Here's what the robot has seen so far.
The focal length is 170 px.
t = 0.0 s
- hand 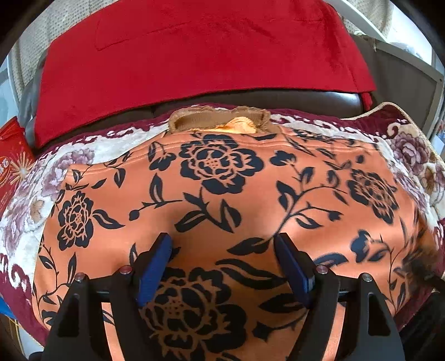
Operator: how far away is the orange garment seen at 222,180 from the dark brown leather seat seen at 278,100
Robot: 348mm
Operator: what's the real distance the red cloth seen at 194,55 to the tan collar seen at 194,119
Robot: 279mm
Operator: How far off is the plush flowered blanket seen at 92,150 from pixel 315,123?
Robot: 489mm
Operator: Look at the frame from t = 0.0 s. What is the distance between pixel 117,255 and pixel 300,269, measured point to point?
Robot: 139mm
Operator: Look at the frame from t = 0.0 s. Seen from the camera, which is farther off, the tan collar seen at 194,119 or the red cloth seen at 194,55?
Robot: the red cloth
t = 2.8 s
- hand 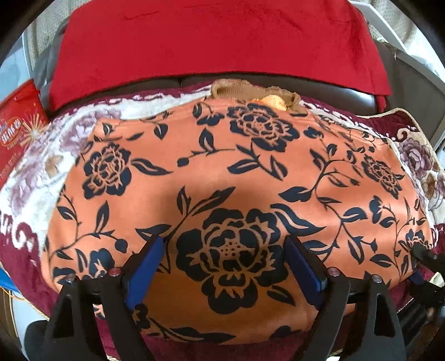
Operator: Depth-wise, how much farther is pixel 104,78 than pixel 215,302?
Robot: 248mm
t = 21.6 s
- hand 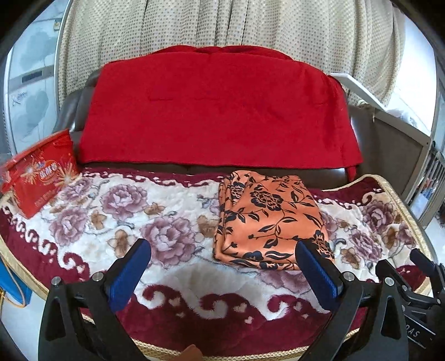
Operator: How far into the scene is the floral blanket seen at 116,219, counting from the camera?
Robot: 368mm
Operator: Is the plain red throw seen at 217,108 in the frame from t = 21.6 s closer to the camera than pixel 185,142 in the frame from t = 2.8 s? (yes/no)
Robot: no
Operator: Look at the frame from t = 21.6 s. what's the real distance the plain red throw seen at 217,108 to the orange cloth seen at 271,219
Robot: 467mm
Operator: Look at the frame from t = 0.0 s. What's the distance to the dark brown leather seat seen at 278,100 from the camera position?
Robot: 374mm
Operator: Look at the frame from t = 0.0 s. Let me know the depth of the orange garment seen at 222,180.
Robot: 148mm
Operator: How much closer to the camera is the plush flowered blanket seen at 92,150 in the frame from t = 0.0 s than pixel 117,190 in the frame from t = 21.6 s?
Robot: 171mm
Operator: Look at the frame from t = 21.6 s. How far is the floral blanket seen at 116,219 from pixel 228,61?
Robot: 725mm
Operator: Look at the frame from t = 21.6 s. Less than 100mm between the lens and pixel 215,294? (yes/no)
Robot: no
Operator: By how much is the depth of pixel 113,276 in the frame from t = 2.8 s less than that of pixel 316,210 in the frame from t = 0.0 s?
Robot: 61mm
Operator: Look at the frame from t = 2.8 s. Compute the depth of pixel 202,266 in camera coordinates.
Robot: 108mm
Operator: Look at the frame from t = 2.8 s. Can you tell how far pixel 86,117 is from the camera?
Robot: 268mm
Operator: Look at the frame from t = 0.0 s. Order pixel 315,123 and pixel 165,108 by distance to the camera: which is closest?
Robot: pixel 315,123
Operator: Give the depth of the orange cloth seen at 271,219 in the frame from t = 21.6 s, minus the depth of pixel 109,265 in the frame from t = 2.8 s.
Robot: 212mm
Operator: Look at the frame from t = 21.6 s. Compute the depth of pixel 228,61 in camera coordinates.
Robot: 582mm
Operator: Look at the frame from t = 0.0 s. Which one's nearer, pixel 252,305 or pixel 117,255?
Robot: pixel 252,305
